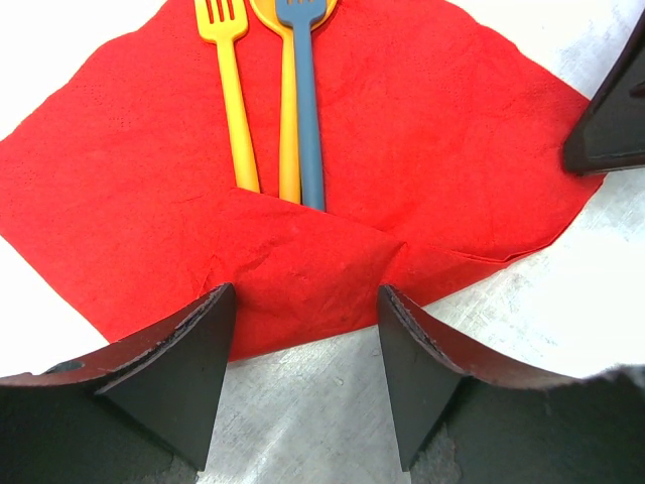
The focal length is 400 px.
I want to know how far the red paper napkin at pixel (454, 131) is from the camera. In inches, please.
=> 6.5
How far does the blue fork at pixel (310, 122) lie from the point of view of this shot in inches?
=> 6.2
Tell me how far into the scene the yellow fork at pixel (235, 111) sits, measured from the camera. In inches, please.
=> 6.4
Tell me the distance from the viewpoint to the surface at (133, 269). In inches, please.
=> 6.1
Who's farther from the camera here, the orange-yellow spoon at pixel (289, 131) or the surface at (528, 451)?
=> orange-yellow spoon at pixel (289, 131)
The surface at (432, 292) is less than 10 inches from camera, true? Return a boolean.
=> true
